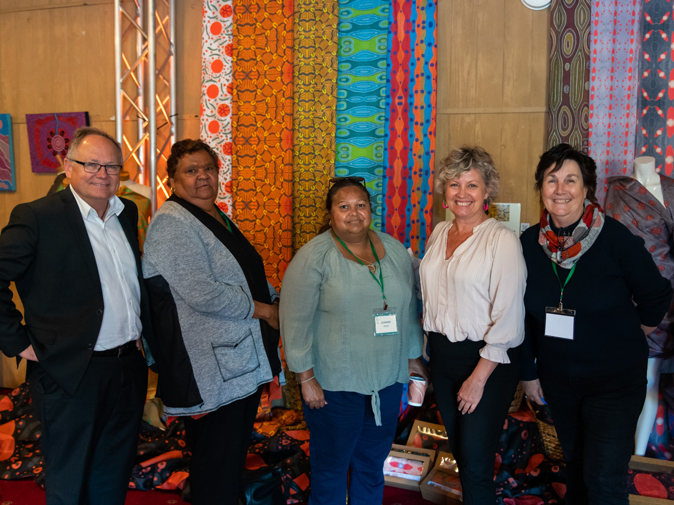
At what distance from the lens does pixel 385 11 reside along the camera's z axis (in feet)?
12.6

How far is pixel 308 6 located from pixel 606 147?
2.31 meters

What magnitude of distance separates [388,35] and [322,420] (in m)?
2.76

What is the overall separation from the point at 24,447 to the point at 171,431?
3.12 ft

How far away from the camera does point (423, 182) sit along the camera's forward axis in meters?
3.92

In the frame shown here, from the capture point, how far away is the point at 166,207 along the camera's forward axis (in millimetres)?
2253

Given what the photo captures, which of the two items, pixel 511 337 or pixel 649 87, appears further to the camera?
pixel 649 87

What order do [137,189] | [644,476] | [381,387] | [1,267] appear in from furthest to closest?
[137,189] → [644,476] → [381,387] → [1,267]

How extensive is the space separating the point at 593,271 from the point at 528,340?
395mm

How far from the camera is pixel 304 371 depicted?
2.25m

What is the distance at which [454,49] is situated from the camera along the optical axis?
12.8ft

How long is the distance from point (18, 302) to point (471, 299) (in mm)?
4483

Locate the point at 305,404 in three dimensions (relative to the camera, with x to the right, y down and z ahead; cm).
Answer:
(-14, 65, 233)

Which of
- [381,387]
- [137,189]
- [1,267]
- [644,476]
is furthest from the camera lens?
[137,189]

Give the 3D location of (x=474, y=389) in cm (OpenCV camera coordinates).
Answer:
(54, 53, 210)

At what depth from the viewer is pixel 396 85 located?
389 centimetres

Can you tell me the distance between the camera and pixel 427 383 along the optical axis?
2659 mm

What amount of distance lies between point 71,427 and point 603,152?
11.3 feet

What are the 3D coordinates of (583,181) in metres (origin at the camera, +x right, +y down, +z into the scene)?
(0.97, -0.28, 2.13)

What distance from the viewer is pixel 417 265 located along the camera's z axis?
252 cm

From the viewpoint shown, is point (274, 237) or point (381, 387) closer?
point (381, 387)

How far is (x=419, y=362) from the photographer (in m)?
2.56

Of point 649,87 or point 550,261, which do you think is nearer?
point 550,261
